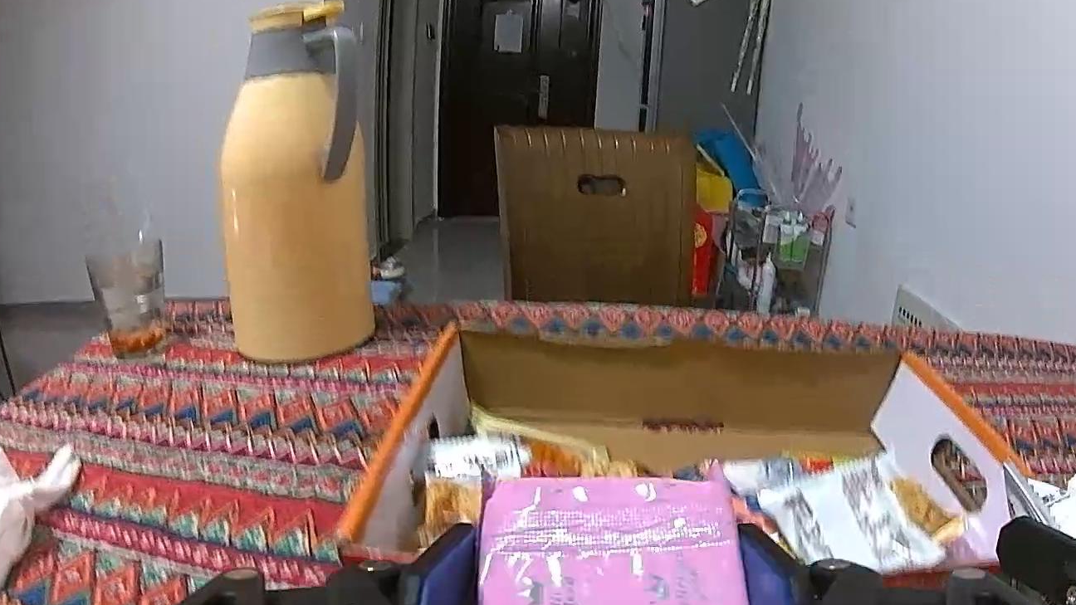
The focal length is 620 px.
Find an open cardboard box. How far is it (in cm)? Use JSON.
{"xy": [676, 378], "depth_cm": 42.0}
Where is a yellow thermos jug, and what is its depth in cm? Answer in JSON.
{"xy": [298, 196], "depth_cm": 43.9}
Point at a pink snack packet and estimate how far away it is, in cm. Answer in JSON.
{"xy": [613, 590], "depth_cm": 12.5}
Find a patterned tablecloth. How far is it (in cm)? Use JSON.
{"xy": [186, 428], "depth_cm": 37.8}
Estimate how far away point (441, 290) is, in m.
3.036
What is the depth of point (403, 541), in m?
0.258
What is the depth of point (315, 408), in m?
0.422
